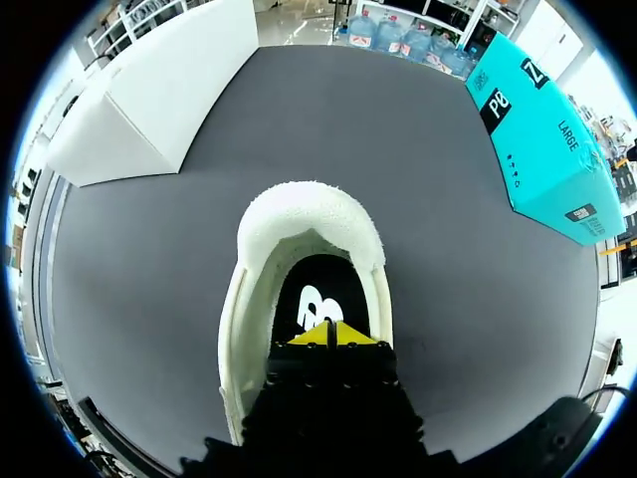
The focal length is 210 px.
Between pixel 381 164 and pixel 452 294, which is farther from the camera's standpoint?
pixel 381 164

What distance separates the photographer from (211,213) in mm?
169

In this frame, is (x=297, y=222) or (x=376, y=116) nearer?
(x=297, y=222)

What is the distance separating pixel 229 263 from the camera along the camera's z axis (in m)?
0.161

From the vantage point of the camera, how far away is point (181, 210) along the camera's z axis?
168 mm

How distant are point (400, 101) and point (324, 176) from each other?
16.4 cm

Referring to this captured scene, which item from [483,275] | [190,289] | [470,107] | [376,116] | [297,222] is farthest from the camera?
[470,107]

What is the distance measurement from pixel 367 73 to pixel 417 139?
0.475 feet

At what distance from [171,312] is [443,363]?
261mm

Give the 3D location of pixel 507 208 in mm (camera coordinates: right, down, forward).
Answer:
(223, -47, 197)

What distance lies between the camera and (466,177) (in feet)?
0.654

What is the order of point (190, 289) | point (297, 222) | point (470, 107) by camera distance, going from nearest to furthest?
point (297, 222) → point (190, 289) → point (470, 107)

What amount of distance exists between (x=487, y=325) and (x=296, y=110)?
317mm

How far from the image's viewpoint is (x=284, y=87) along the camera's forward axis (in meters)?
0.212

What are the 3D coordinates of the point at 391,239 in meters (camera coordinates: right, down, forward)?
(0.050, -0.005, 0.176)

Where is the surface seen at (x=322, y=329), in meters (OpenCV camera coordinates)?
(-0.005, 0.040, 0.094)

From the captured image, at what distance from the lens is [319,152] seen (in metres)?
0.190

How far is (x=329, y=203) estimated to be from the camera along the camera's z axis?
0.061 metres

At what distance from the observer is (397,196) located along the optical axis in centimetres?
18.5

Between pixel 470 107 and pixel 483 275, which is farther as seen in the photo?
pixel 470 107

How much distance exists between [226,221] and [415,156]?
0.200m

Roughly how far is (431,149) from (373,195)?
0.330ft

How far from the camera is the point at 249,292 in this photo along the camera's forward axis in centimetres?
8.6
